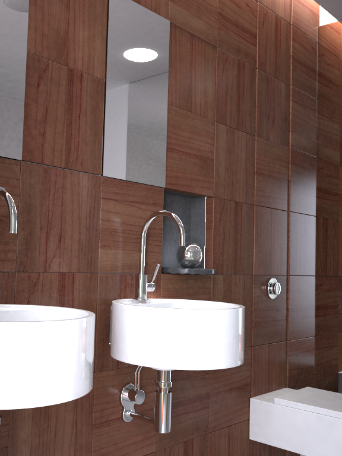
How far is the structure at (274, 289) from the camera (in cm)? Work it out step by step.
Edge pixels: (273, 277), (273, 298)
Real size ≈ 9.8 cm
Size in the image = 298 - 277 = 21 px
Focal length ≈ 530 px
Distance = focal length * real size / size in the image = 530 * 9.8 / 21 = 247.3 cm
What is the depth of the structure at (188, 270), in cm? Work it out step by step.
Edge pixels: (161, 270), (215, 271)
Real size ≈ 20.8 cm
Size in the image = sqrt((215 - 161)^2 + (271 - 270)^2) = 54 px
Distance = focal length * real size / size in the image = 530 * 20.8 / 54 = 204.1 cm
